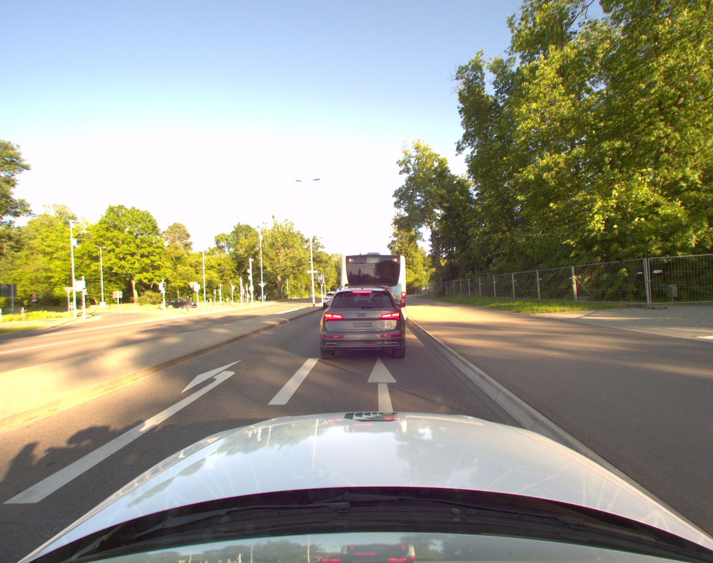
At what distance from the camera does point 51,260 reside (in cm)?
7002

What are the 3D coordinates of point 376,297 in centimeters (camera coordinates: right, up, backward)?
(44, -33, -680)

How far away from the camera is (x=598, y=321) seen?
997 cm

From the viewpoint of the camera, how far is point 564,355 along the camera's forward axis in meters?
5.81

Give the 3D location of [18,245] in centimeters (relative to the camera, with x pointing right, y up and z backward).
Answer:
(-3020, 318, -3031)

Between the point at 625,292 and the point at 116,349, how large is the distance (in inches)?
833

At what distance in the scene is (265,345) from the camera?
936 cm

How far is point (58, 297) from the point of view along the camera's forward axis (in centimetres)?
7099

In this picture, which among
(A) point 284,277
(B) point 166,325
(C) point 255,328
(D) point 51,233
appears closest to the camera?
(C) point 255,328

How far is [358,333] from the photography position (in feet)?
21.6

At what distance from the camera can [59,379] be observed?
5548mm

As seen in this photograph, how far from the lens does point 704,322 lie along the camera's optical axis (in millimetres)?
8434

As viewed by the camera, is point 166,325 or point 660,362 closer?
point 660,362

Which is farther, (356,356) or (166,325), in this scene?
(166,325)

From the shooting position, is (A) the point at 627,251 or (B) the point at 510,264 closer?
(A) the point at 627,251

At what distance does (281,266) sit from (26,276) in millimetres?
49846

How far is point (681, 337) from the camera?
21.9 ft

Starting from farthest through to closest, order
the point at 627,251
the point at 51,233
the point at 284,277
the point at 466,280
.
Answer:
the point at 51,233 > the point at 284,277 > the point at 466,280 > the point at 627,251

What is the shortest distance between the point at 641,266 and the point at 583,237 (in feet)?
10.9

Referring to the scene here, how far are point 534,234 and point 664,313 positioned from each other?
34.2 ft

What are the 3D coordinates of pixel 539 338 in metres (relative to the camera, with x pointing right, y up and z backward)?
(4.47, -1.38, -7.74)

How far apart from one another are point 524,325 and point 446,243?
117 feet

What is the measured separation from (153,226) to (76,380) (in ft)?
255
